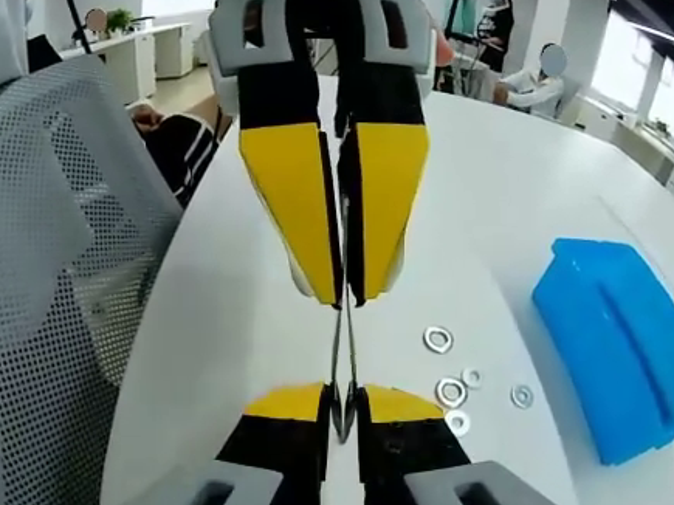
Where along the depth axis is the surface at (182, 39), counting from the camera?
299.2 cm

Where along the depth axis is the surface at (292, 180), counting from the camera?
7.8 cm

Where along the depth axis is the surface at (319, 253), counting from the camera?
7.9 cm

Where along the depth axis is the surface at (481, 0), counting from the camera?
133.8 cm

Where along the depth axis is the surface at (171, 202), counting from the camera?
25.2 cm

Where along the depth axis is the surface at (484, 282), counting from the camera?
23.5 cm

